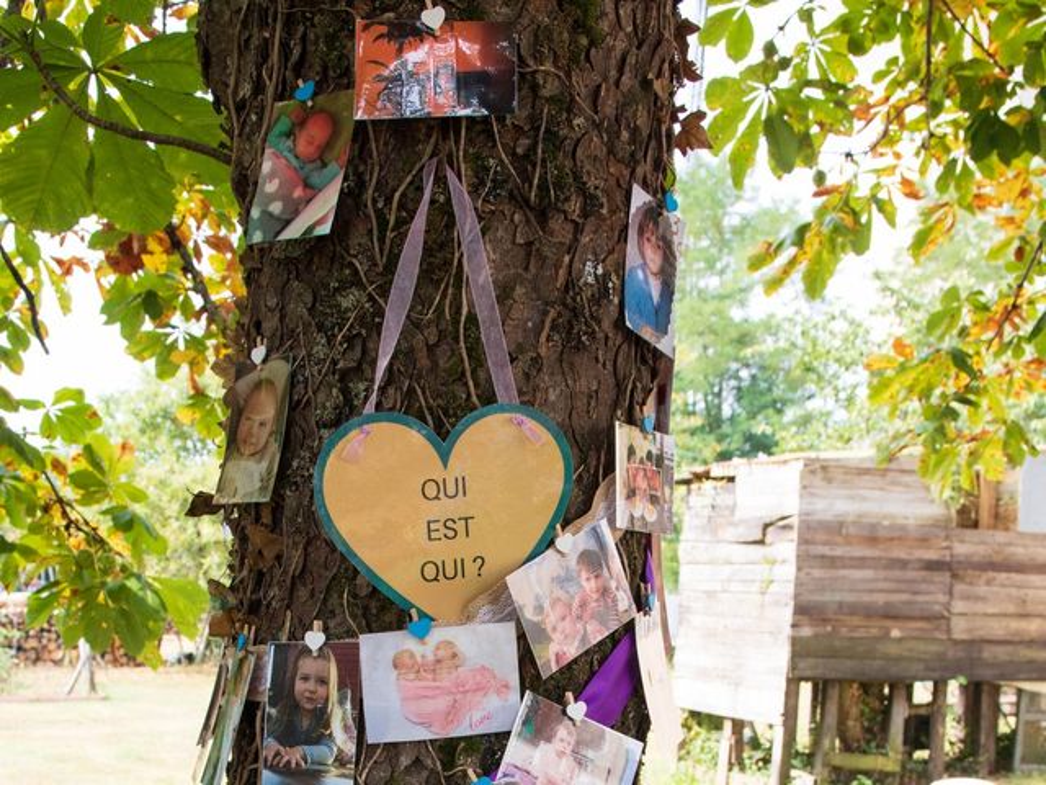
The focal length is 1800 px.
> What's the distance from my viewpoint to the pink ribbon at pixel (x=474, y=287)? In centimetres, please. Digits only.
176.2
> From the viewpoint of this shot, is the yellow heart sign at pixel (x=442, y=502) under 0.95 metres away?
No.
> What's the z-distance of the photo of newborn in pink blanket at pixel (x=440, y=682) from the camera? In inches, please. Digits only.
68.0
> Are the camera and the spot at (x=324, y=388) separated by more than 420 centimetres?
No.
